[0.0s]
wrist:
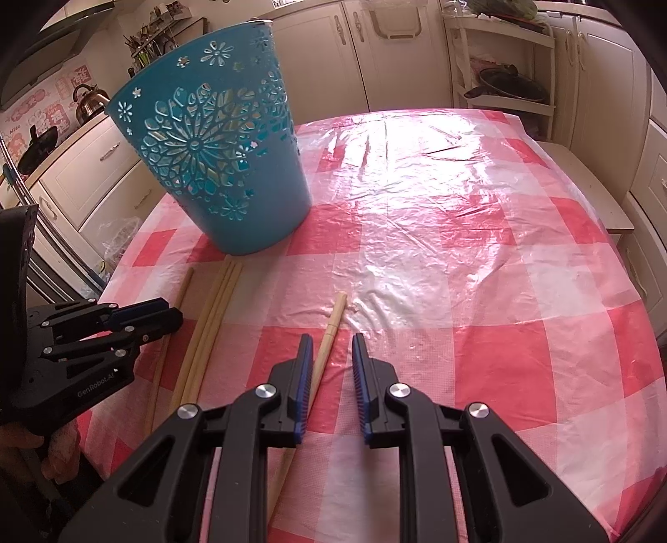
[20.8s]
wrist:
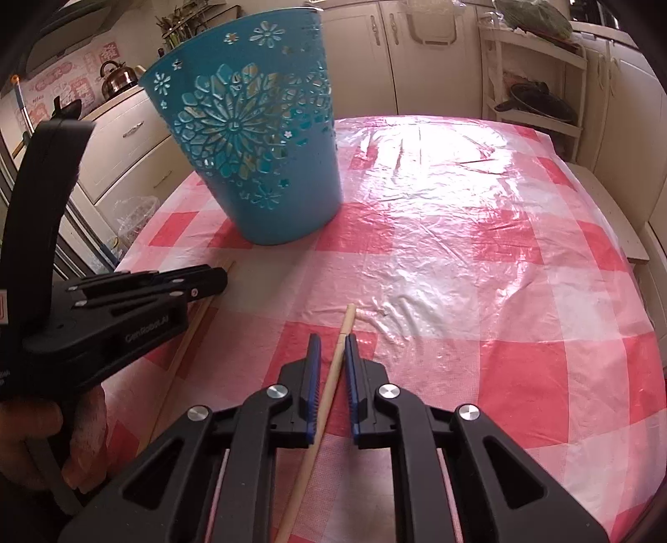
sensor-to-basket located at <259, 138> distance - 0.125 metres.
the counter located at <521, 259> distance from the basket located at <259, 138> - 0.180 metres.
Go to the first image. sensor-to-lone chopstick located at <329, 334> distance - 0.139 metres.
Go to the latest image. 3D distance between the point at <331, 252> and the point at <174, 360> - 0.135 metres.
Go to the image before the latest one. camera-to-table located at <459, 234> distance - 0.157 metres.
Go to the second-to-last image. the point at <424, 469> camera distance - 0.047 metres.
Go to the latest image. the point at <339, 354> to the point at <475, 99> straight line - 1.127 metres.
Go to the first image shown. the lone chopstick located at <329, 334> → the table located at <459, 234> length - 0.107 metres.
